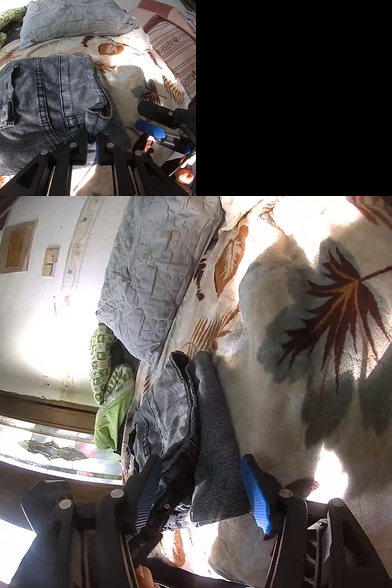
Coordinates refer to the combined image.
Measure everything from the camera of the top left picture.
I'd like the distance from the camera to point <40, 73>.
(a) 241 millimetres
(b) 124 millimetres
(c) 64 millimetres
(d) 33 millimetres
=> b
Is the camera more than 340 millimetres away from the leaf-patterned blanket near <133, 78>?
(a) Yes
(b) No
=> b
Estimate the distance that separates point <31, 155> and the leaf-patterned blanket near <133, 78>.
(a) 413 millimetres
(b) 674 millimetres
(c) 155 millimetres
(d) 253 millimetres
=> d
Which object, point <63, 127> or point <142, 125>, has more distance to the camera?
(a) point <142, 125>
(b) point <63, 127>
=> a
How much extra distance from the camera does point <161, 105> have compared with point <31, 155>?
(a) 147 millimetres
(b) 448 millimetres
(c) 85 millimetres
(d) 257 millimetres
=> a
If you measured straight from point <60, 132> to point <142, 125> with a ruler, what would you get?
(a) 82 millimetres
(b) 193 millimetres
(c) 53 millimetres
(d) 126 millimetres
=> d
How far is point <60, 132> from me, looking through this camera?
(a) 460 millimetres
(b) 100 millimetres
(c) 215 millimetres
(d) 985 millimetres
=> b
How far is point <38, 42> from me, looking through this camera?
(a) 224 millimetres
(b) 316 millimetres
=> b
